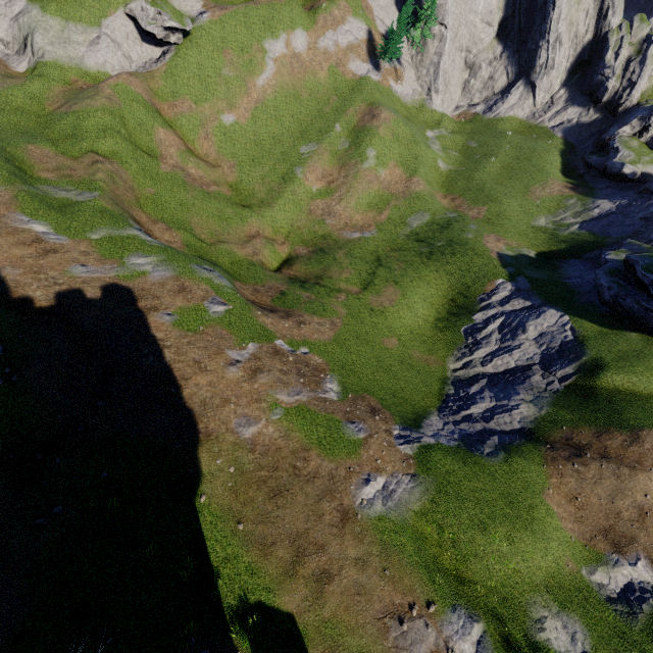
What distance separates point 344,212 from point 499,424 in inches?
1265

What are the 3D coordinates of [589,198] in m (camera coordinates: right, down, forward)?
(37.95, -18.49, 47.16)

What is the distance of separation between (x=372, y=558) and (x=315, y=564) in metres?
2.84

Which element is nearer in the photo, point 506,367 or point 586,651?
point 586,651

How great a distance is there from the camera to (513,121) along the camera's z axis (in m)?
58.3

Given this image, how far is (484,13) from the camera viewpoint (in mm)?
56719

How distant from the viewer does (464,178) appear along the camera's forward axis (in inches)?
2030

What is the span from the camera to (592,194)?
47500 millimetres

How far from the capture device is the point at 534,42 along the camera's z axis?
5538cm

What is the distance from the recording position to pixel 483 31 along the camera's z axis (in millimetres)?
57969

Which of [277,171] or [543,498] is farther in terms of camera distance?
[277,171]

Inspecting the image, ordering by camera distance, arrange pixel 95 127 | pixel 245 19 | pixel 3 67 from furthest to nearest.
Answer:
1. pixel 245 19
2. pixel 3 67
3. pixel 95 127

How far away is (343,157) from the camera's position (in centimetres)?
4753

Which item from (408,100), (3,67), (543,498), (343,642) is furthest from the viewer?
(408,100)

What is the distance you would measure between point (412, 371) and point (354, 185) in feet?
95.1

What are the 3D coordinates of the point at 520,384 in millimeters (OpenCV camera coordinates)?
(17050, 5057, 28641)

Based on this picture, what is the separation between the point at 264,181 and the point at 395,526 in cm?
4238

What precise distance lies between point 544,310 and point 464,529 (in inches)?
935

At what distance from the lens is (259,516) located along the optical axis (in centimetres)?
1568

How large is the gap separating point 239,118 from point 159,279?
33185 millimetres

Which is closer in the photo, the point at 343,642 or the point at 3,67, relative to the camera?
the point at 343,642

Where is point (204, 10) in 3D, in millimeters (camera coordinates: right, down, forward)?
(-17026, -44098, 45594)

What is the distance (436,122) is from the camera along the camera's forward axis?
2297 inches
